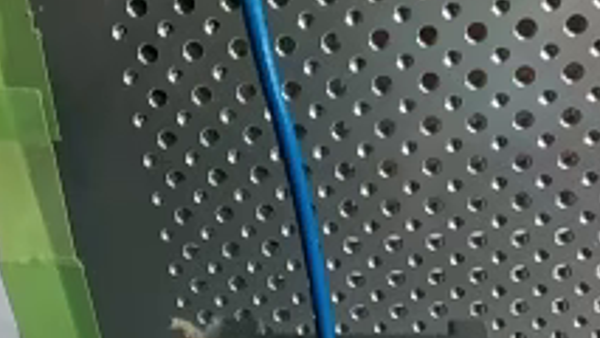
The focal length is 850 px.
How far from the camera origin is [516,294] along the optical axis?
1.298 feet

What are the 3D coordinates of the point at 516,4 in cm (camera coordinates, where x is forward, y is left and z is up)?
(33.8, -8.5, 6.5)

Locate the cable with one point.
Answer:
[288,128]

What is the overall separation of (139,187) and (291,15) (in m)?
0.11

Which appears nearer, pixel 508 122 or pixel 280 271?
pixel 508 122

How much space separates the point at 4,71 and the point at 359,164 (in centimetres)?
15.8

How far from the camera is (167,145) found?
1.271ft

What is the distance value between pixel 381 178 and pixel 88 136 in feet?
0.43

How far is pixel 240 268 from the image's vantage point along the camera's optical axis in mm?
409

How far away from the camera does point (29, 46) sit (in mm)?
373

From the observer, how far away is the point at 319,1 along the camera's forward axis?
0.35m

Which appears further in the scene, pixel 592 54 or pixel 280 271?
pixel 280 271

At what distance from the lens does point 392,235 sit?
39.3cm

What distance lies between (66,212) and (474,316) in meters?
0.20

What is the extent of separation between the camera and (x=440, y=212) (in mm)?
382

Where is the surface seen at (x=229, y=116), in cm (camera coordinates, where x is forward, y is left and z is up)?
(37.8, 3.1, 2.3)

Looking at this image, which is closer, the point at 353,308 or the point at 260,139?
the point at 260,139

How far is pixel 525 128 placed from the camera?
360 millimetres
